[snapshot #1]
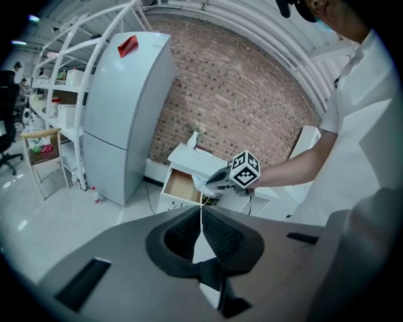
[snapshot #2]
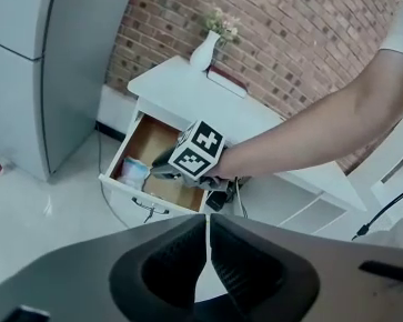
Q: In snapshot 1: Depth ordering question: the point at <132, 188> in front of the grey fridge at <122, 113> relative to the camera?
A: nope
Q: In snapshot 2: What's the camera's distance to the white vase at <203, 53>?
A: 83.1 cm from the camera.
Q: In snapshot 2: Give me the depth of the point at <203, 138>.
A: It's 29.3 cm away.
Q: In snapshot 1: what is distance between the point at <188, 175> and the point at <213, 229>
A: ~95.2 cm
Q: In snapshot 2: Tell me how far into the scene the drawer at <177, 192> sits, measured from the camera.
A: Roughly 65.3 cm from the viewpoint.
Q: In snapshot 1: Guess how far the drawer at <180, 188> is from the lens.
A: 87.9 cm from the camera.
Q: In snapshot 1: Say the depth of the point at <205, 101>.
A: It's roughly 119.9 cm from the lens.
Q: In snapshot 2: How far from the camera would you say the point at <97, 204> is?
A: Its depth is about 95.6 cm.
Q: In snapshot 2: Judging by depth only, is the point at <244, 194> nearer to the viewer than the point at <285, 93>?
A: nope
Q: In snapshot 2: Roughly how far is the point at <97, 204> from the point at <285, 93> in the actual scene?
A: It comes to 145.9 cm.
